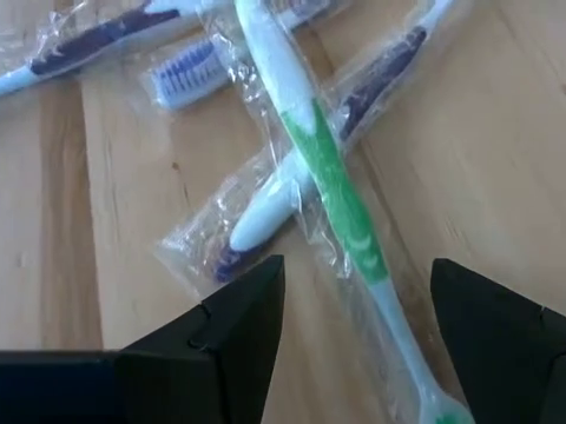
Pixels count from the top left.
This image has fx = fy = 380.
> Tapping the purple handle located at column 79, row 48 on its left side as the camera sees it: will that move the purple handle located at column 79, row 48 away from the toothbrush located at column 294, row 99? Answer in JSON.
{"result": "no"}
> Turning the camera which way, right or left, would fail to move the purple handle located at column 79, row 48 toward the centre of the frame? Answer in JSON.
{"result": "right"}
